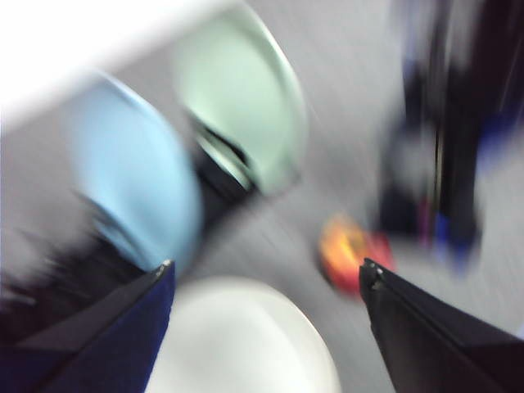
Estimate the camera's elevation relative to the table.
The camera is at 16.0 inches.
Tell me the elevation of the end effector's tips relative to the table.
I'd estimate 11.2 inches.
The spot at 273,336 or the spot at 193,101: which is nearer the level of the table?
The spot at 273,336 is lower.
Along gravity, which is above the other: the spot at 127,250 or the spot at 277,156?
It's the spot at 277,156.
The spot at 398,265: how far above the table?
Its height is 0.0 inches.
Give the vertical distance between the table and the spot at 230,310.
Its height is 0.7 inches.
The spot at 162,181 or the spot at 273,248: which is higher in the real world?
The spot at 162,181 is higher.
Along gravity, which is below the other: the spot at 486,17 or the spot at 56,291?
It's the spot at 56,291.
